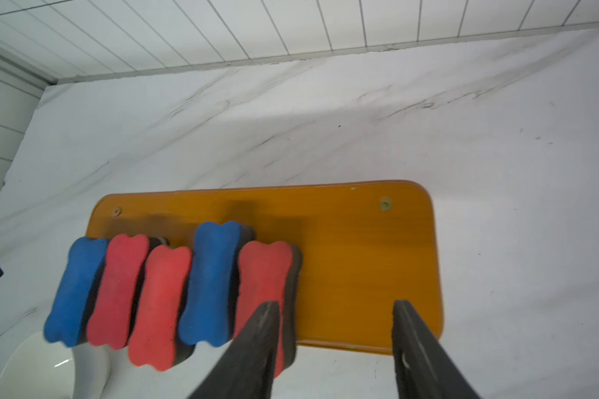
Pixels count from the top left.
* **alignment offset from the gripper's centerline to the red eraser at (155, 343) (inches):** left by 4.7; down by 3.4
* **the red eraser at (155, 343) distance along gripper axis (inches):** 1.6
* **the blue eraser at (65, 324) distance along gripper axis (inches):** 2.3
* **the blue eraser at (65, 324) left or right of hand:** left
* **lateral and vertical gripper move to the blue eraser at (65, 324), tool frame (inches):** left by 7.8; down by 3.7
